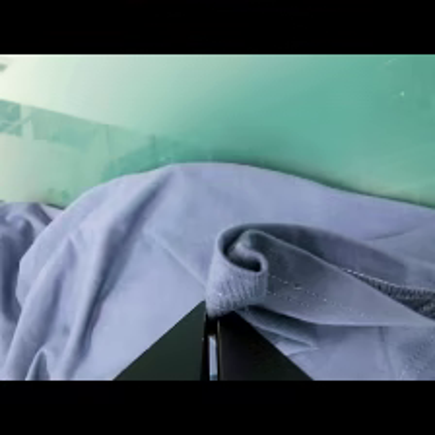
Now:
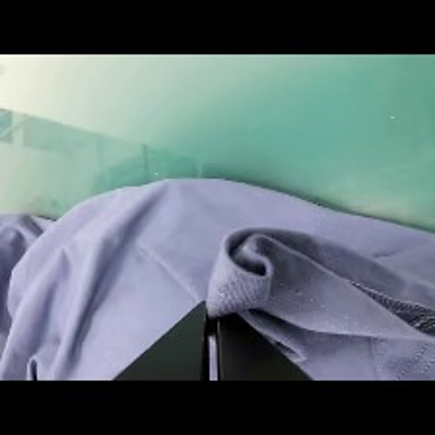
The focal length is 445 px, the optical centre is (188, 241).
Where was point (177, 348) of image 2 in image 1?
on the gripper
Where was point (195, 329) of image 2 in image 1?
on the gripper
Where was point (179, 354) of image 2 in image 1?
on the gripper
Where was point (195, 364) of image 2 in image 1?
on the gripper
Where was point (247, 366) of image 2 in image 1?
on the gripper
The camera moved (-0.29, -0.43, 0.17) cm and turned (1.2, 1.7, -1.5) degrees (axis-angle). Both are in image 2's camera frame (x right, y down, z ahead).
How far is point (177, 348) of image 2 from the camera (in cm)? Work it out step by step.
In image 1: it moves with the camera, so can't triangulate
Estimated depth ≈ 14.6 cm
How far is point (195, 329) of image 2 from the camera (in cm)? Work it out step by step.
In image 1: it moves with the camera, so can't triangulate
Estimated depth ≈ 16.3 cm
